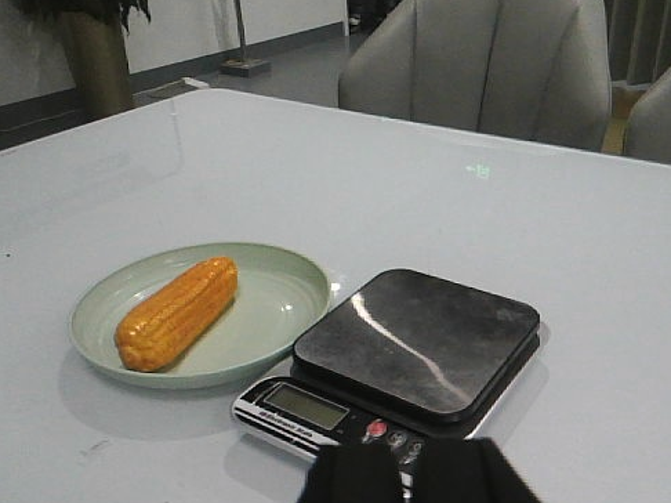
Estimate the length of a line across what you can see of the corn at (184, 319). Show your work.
Actual size ~ 4.5 cm
Edges: (162, 289), (197, 338)
Size in pixels = sqrt((197 - 162)**2 + (338 - 289)**2) = 60 px
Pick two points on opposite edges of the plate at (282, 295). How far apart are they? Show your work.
Actual size ~ 19.2 cm
Edges: (70, 334), (330, 297)
Size in pixels = sqrt((330 - 70)**2 + (334 - 297)**2) = 263 px
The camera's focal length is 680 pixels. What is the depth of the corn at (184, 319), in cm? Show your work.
Depth = focal length * actual size / size in pixels = 680 * 4.5 / 60 = 51.0 cm
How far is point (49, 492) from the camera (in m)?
0.406
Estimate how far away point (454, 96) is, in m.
1.247
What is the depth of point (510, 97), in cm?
119.6
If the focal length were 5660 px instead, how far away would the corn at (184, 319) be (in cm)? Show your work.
Depth = focal length * actual size / size in pixels = 5660 * 4.5 / 60 = 424.5 cm
